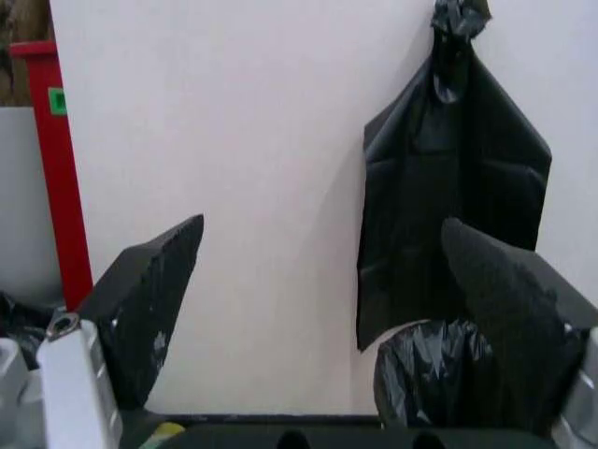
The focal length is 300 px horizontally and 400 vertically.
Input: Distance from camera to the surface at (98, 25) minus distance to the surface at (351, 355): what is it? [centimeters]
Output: roughly -12.1 centimeters
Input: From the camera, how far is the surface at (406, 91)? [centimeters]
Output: roughly 44.7 centimeters
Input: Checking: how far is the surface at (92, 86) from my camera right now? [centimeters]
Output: roughly 48.3 centimeters
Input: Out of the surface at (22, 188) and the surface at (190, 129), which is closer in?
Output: the surface at (190, 129)
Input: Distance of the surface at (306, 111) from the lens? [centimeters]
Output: roughly 48.8 centimeters
